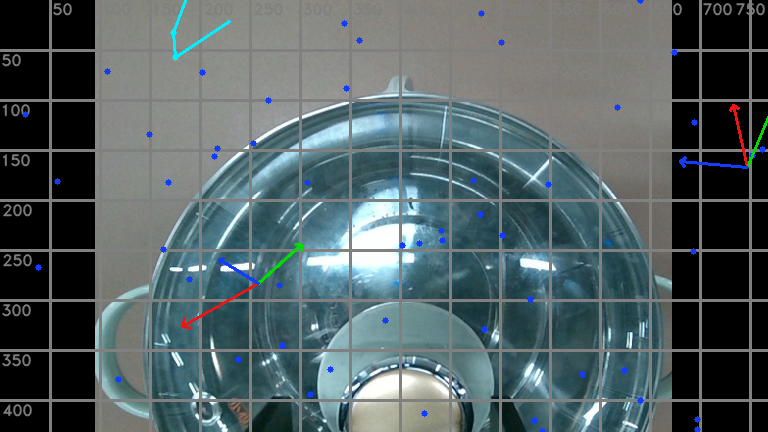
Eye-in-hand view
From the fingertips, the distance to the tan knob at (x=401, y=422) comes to 30 mm.
